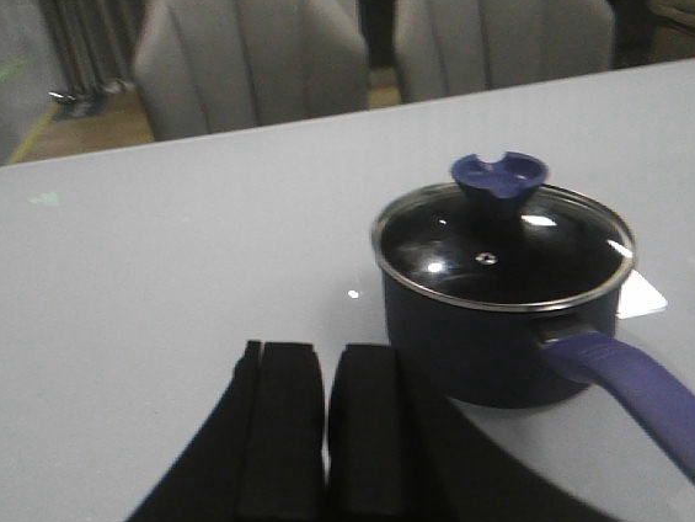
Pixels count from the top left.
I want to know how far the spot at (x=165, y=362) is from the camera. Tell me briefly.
18.5 in or so.
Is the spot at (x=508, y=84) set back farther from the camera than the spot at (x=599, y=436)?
Yes
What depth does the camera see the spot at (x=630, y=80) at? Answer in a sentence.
The depth is 36.7 in.
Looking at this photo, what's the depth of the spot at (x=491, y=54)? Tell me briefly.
Close to 54.1 in.
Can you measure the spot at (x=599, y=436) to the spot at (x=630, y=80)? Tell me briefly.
Around 28.7 in, point to point.
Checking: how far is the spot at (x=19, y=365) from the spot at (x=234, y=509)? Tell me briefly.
Just about 18.9 in.
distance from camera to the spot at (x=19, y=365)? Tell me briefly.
About 18.9 in from the camera.
